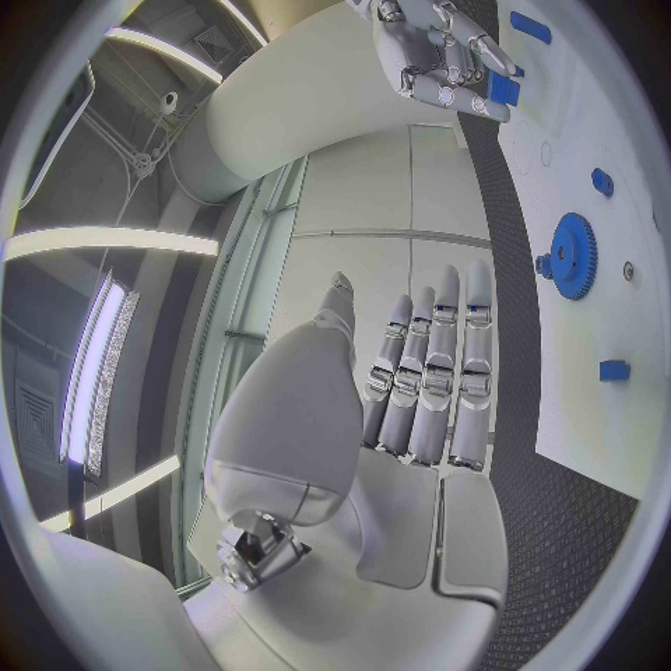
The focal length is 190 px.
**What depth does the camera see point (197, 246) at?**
roughly 120.9cm

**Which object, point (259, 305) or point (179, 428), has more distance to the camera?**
point (259, 305)

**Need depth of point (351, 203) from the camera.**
roughly 103.7cm

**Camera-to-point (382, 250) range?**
roughly 94.0cm

